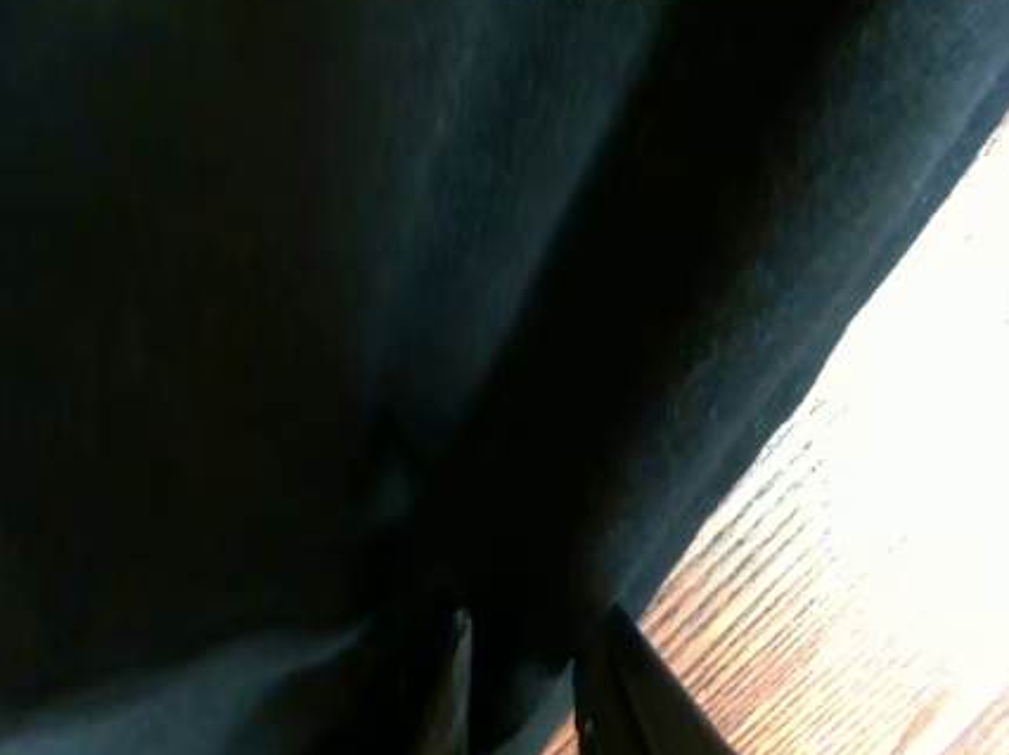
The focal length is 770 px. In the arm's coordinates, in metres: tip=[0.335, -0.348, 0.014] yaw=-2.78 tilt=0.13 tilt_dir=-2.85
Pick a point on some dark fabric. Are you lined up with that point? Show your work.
Dark fabric: pixel (335, 249)
Where the gripper would land: (511, 552)
Gap right in the image ≈ -0.020 m
Gap up in the image ≈ 0.044 m
Image right, in the arm's axes = (cos(yaw), sin(yaw)) = (cos(-2.78), sin(-2.78)) = (-0.935, -0.354)
Image up, in the arm's axes = (-sin(yaw), cos(yaw)) = (0.354, -0.935)
Move = gap right × image right + gap up × image up = -0.020 × (-0.935, -0.354) + 0.044 × (0.354, -0.935) = (0.034, -0.034) m
Target = tip + move = (0.335, -0.348) + (0.034, -0.034) = (0.369, -0.382) m
Length of the move = √(0.034² + (-0.034)²) = 0.048 m
Lined up (within 0.02 m)? 0.048 ≥ 0.02, so no
